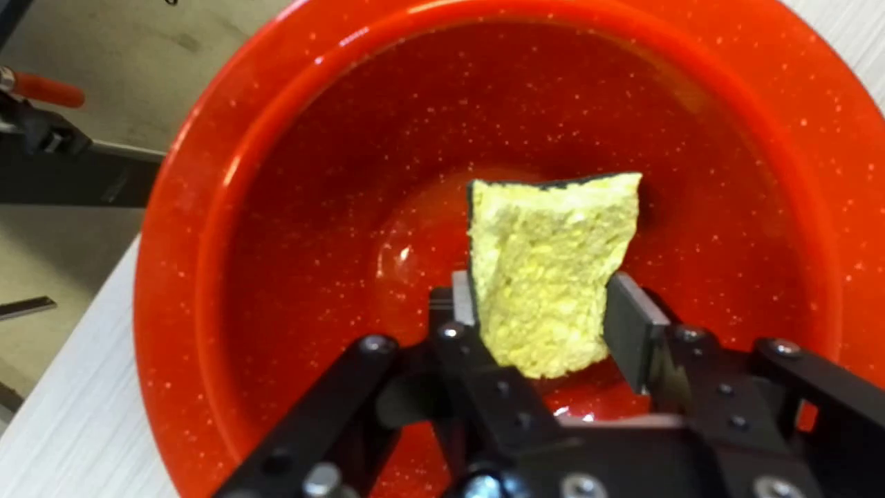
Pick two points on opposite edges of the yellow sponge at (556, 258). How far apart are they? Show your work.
Real size: about 6.4 cm
Edges: (553, 185), (563, 375)
Apparent size = sqrt((563 - 553)^2 + (375 - 185)^2) = 190 px
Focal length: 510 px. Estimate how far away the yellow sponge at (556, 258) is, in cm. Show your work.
Depth = focal length * real size / apparent size = 510 * 6.4 / 190 = 17.2 cm
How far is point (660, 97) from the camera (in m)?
0.151
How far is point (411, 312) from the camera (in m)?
0.185
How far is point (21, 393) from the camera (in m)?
1.178
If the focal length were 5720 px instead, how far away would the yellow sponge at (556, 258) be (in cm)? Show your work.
Depth = focal length * real size / apparent size = 5720 * 6.4 / 190 = 192.7 cm
